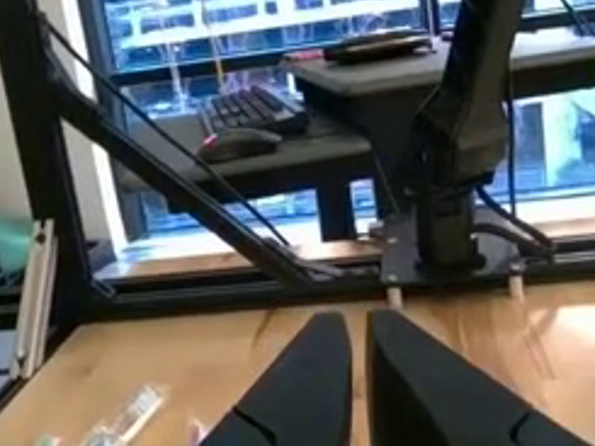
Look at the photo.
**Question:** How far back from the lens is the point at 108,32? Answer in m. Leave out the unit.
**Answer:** 3.66

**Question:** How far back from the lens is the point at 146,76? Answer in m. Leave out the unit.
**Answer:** 3.69

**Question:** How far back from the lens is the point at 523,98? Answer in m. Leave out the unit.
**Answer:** 1.17

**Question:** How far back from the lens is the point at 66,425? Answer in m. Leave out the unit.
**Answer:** 0.57

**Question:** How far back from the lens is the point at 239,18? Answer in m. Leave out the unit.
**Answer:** 3.58

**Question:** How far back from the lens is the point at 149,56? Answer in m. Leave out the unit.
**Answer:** 3.67

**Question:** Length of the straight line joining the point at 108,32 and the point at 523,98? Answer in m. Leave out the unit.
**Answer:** 2.86

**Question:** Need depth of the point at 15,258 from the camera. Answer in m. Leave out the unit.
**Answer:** 3.53

